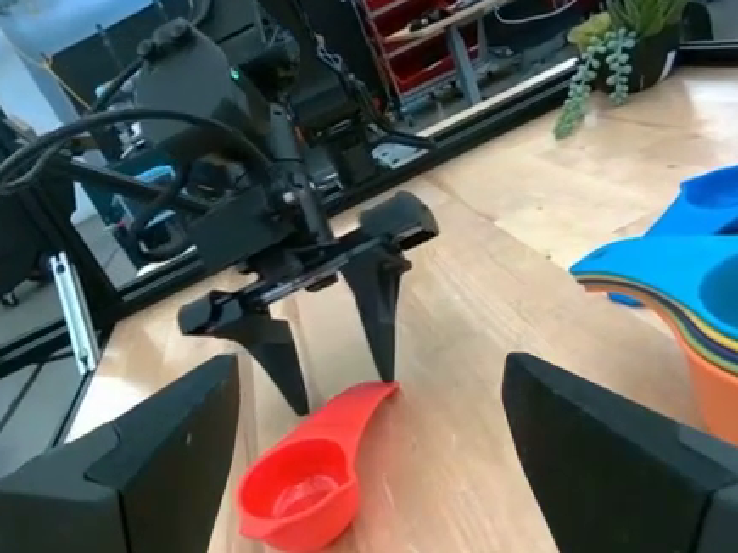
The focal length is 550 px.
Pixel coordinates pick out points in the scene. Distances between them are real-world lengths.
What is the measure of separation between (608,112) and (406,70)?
3.374 m

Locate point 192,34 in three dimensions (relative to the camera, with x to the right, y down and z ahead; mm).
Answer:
(-98, -134, 297)

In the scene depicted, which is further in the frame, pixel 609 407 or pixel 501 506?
pixel 501 506

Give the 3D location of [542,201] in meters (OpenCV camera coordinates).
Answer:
(0.147, -0.064, 0.487)

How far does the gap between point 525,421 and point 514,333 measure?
0.255 m

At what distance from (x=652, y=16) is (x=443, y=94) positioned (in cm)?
340.8

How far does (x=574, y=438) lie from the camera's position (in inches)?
3.31

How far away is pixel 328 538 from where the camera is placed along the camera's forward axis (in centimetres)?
25.0

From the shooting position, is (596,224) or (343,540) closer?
(343,540)

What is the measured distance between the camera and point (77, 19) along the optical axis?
410.4 cm

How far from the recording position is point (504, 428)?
0.931 ft

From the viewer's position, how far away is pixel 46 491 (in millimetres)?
53

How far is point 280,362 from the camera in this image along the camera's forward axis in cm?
35.6

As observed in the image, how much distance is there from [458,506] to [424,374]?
3.98 inches

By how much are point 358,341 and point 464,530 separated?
181 millimetres

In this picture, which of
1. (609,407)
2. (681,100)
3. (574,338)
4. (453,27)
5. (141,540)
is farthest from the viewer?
(453,27)

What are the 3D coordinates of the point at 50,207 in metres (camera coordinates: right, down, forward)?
(-0.359, -0.077, 0.585)

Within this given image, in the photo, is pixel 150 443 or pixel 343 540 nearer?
pixel 150 443

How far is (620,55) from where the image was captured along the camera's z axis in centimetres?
58.3

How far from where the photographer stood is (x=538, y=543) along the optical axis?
226 millimetres

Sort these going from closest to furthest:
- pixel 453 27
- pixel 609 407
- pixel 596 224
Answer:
pixel 609 407 → pixel 596 224 → pixel 453 27

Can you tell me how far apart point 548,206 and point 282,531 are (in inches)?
13.60

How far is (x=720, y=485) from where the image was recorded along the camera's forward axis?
6.1 centimetres
